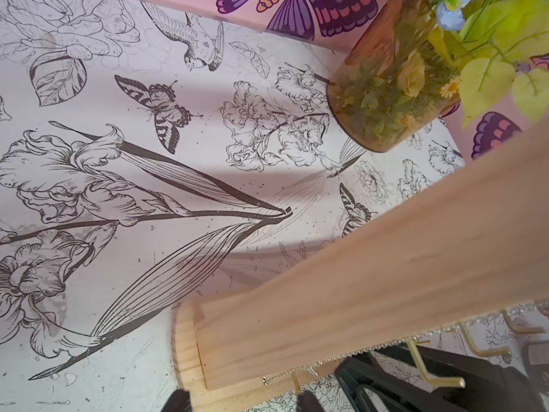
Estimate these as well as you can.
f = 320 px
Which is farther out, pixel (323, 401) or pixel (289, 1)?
Pixel (289, 1) is further away.
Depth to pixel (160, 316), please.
24.8 cm from the camera.
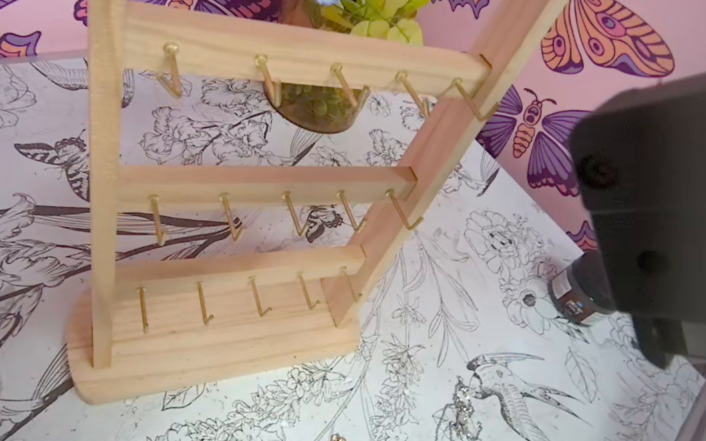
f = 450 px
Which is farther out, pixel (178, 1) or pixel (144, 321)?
Pixel (178, 1) is further away.
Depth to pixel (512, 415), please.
47.0 cm from the camera.
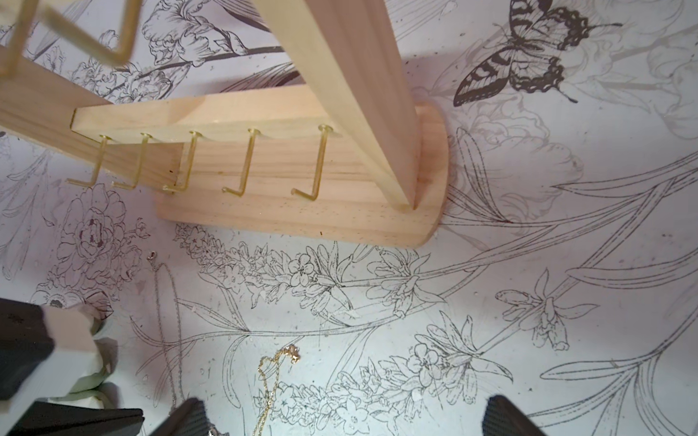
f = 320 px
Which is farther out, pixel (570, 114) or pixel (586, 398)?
Pixel (570, 114) is further away.
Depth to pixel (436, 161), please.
20.0 cm from the camera.
